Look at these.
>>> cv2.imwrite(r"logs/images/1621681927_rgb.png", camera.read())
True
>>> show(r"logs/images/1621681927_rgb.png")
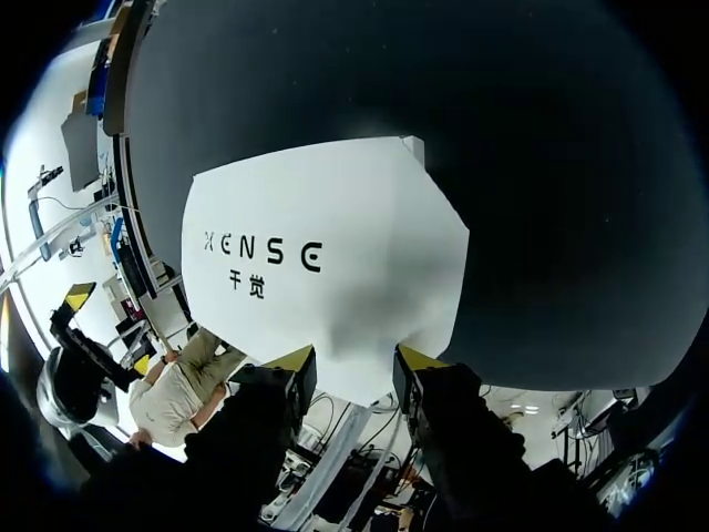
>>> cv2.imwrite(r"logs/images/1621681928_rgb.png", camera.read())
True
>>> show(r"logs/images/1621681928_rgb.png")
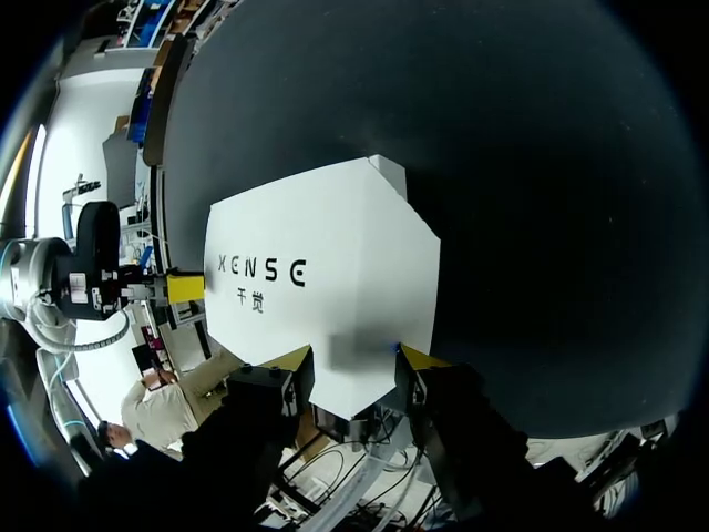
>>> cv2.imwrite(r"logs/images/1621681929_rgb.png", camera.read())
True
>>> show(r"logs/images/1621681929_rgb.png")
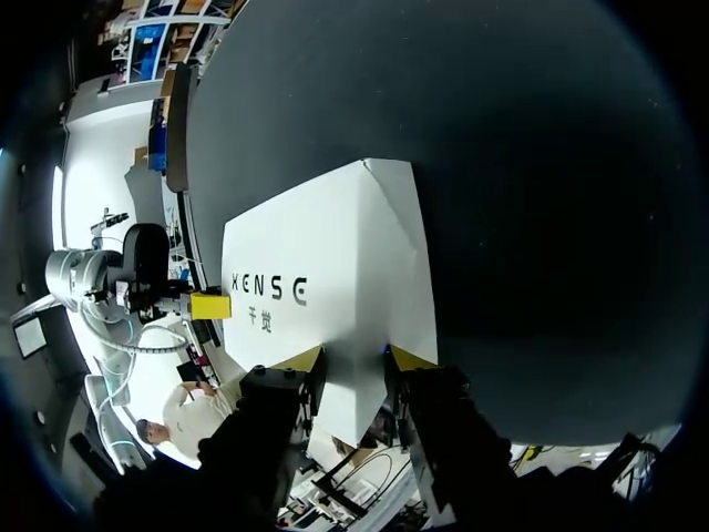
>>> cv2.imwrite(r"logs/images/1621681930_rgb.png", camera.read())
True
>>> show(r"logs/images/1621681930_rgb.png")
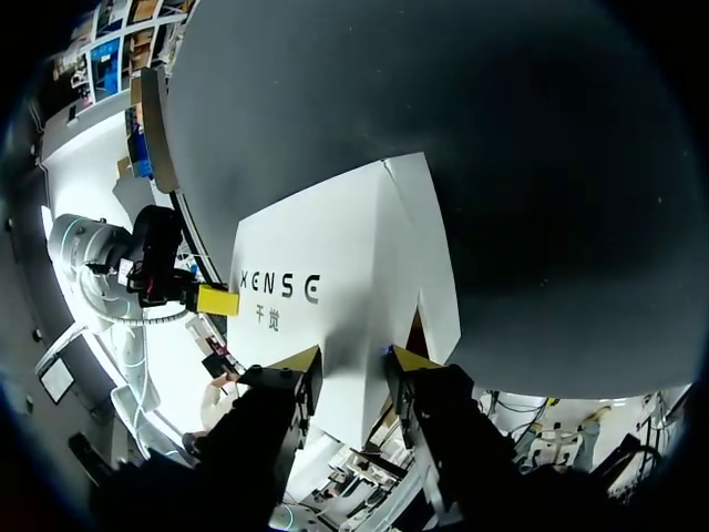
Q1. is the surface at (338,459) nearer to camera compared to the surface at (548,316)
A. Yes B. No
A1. B.

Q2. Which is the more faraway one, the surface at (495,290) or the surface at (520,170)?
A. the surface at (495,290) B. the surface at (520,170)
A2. A.

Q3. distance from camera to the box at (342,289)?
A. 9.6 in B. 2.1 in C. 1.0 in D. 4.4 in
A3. D.

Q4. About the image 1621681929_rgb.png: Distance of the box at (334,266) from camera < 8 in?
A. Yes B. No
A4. A.

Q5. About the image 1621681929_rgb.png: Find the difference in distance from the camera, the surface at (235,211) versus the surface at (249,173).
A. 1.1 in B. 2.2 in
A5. B.

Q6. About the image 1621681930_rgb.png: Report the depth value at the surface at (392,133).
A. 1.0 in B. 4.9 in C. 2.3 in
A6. B.

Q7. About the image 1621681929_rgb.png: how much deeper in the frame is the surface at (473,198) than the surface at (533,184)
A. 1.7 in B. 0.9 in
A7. B.

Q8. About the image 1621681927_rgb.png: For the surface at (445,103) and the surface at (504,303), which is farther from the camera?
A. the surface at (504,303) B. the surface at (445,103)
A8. A.

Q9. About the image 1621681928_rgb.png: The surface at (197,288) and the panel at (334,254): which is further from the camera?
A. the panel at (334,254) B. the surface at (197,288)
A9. B.

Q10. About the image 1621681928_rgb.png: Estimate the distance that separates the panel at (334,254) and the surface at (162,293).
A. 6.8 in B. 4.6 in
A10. A.

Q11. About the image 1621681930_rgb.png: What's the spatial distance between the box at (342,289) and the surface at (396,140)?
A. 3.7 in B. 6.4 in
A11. A.

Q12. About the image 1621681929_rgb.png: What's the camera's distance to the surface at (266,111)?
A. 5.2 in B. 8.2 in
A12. B.

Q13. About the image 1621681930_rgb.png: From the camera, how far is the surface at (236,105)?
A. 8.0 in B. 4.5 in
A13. A.

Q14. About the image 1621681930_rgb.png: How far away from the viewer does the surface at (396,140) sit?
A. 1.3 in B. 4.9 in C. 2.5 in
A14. B.

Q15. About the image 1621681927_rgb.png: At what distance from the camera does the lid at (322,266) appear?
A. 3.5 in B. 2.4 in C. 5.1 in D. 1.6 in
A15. C.

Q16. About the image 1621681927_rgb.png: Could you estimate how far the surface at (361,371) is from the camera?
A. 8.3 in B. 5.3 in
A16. B.

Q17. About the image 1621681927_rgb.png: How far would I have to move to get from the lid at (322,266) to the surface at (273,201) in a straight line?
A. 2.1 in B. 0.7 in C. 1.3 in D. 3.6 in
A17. A.

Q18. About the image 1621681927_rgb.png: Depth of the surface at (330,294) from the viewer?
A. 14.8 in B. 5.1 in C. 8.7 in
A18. B.

